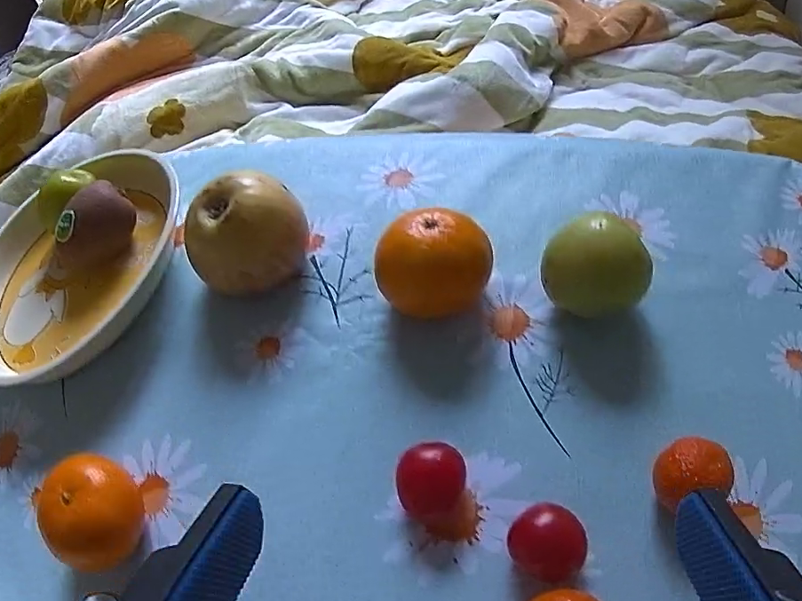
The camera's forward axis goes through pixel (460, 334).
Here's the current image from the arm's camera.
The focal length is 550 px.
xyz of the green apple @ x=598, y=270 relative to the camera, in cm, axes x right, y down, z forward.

(6.3, -3.5, 24.7)

